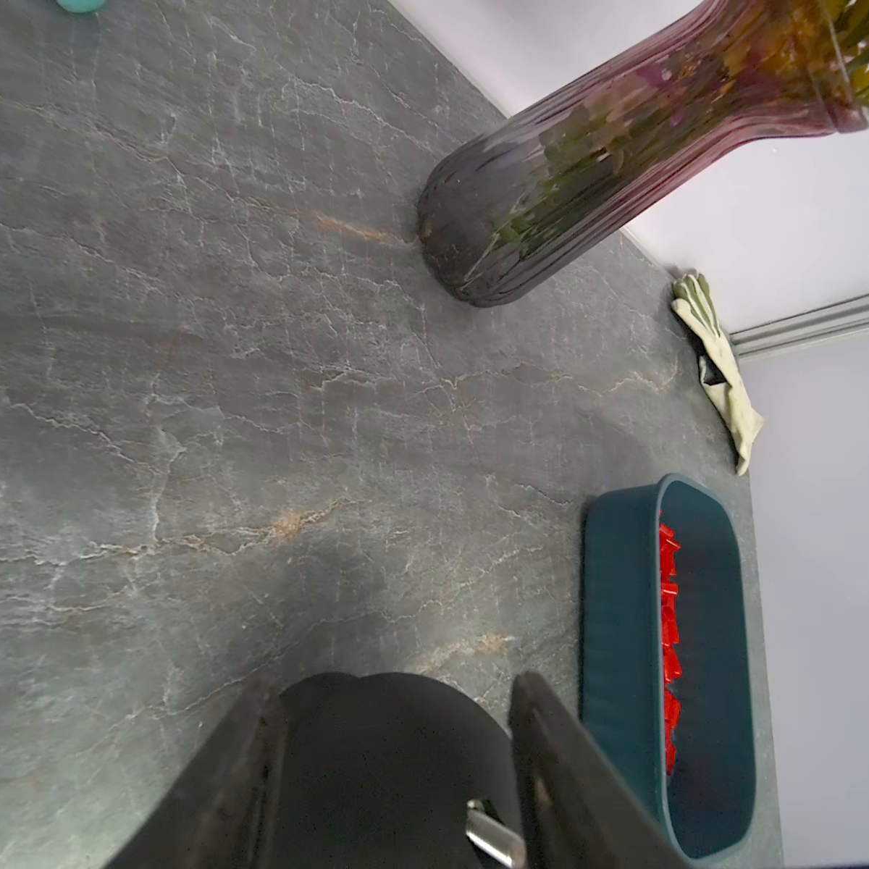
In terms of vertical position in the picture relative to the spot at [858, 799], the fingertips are further up.
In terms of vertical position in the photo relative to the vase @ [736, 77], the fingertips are further down.
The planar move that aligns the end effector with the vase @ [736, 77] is 14.9 centimetres right and 11.9 centimetres up.
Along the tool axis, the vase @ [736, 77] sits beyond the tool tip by 18.7 centimetres.
